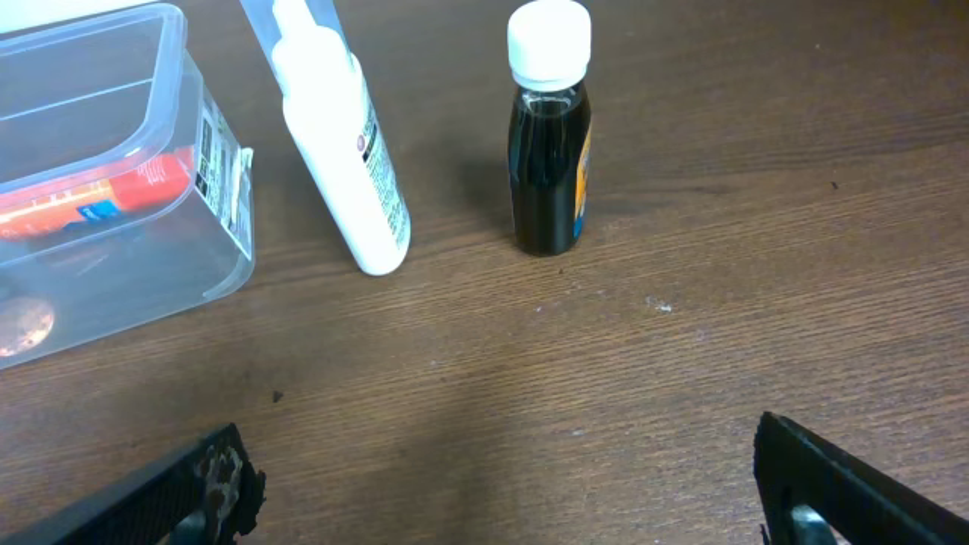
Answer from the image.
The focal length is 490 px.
> Which way along the image's horizontal axis does the white bottle need to go to meet the container @ 126,197? Reply with left or right. Return JSON.
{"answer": "left"}
> The white bottle stays where it is. Does the container @ 126,197 need to move up or down in the image to get there? Return JSON.
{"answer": "up"}
